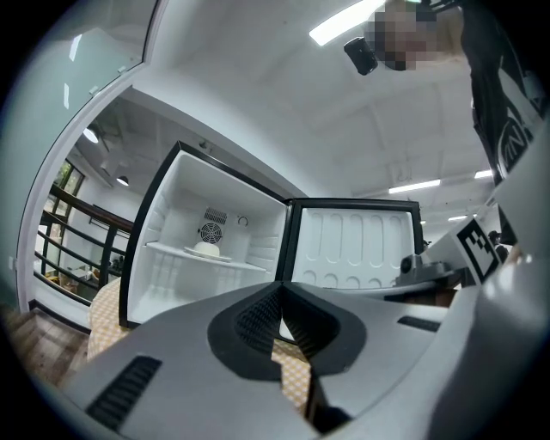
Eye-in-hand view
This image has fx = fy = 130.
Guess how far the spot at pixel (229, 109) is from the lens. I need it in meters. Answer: Somewhere near 1.330 m.
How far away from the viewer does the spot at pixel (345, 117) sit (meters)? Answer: About 2.006 m.
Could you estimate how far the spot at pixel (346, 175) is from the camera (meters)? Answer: The spot at pixel (346, 175) sits about 3.398 m away.
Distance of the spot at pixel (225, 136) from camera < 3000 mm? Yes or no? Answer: yes
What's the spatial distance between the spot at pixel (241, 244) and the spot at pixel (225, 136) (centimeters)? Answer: It comes to 133.5 cm.
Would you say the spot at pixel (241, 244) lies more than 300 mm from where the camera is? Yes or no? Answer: yes
